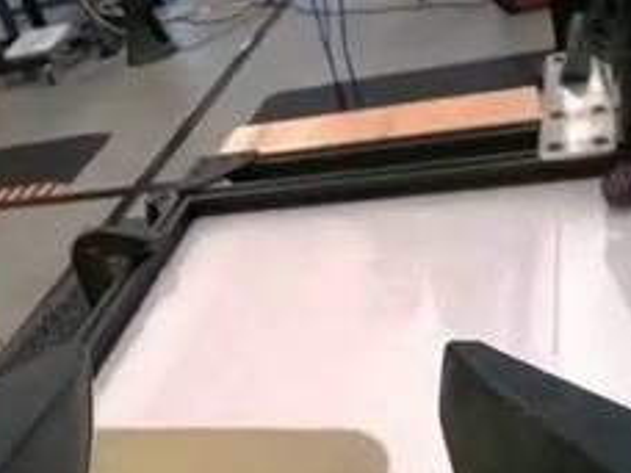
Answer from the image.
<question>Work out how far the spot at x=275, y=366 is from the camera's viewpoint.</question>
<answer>557 millimeters.</answer>
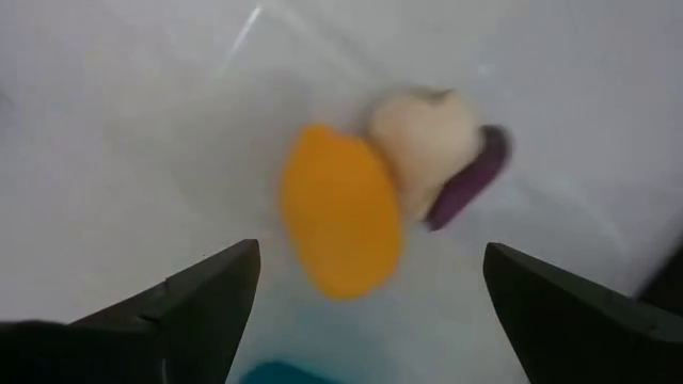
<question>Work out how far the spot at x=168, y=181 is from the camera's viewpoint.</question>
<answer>158 millimeters.</answer>
